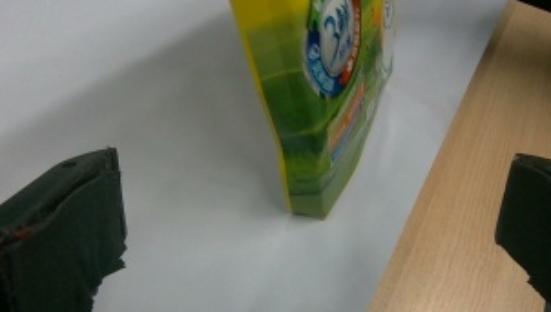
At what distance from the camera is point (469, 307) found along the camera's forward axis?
182 mm

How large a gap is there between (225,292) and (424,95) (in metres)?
0.182

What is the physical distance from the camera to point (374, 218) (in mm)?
185

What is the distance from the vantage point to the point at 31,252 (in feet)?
0.187

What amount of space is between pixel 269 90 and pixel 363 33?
5.2 centimetres

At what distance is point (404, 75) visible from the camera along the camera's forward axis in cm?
26.9

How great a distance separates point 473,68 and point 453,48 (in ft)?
0.084

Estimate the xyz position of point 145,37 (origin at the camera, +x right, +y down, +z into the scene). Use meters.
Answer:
(-0.084, -0.076, 0.253)

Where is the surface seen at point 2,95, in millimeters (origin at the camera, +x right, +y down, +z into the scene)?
(-140, -31, 201)

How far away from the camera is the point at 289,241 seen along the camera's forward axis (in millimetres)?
169

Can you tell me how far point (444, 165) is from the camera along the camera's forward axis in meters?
0.243

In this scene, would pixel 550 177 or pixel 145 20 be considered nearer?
pixel 550 177

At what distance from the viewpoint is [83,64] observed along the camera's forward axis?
8.91 inches

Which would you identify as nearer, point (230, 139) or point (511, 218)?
point (511, 218)

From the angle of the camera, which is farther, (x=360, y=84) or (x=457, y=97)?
(x=457, y=97)

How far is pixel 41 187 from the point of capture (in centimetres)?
6.8

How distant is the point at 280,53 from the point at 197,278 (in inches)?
3.56

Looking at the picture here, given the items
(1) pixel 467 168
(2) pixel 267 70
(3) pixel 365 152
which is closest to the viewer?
(2) pixel 267 70

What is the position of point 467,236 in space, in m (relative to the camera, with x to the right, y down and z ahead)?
(0.102, 0.042, 0.209)

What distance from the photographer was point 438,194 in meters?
0.226

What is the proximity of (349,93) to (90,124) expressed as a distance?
0.418 ft

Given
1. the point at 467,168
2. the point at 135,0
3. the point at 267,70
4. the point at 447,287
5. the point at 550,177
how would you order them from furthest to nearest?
the point at 135,0 → the point at 467,168 → the point at 447,287 → the point at 267,70 → the point at 550,177

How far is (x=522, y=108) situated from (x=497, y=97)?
20 millimetres
